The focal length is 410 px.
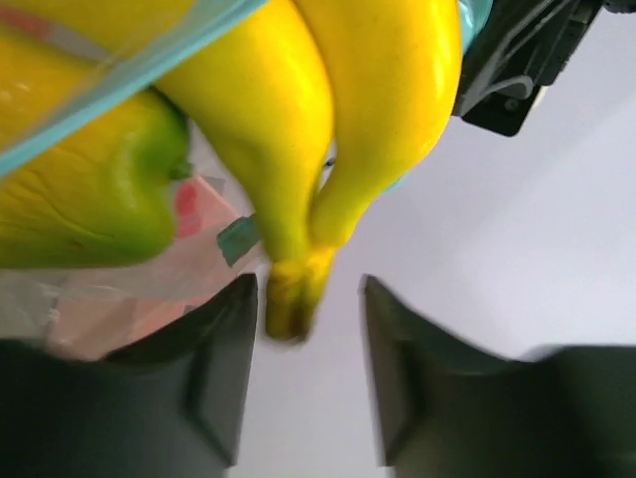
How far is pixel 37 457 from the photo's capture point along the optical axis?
0.127ft

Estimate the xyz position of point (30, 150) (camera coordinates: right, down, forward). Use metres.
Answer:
(-0.052, -0.016, 0.072)

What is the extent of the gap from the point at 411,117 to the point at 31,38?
7.7 cm

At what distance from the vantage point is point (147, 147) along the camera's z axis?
0.09m

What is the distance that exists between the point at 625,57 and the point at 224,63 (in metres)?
0.74

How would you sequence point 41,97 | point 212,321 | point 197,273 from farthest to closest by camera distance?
point 197,273 > point 212,321 > point 41,97

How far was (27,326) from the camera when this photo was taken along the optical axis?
0.32 m

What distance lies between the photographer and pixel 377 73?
0.09 m

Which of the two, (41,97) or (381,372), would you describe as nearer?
(41,97)

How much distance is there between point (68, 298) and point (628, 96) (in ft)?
2.50

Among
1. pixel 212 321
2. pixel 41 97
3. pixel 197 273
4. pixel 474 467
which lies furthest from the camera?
pixel 197 273

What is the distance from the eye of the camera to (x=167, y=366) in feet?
0.21

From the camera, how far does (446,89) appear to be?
90 mm

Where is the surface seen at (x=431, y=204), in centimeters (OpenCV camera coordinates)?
(17.7, -5.4, 63.5)

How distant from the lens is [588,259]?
0.60 meters

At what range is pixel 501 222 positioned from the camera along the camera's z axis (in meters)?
0.62

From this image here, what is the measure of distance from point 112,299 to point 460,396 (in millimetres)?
340

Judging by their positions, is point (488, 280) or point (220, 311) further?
point (488, 280)

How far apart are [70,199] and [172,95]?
0.03 metres

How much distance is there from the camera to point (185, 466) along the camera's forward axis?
0.08m

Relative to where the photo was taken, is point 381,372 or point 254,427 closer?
point 381,372

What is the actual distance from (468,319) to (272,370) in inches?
12.56

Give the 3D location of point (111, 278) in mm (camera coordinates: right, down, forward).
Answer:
(-173, 33, 337)
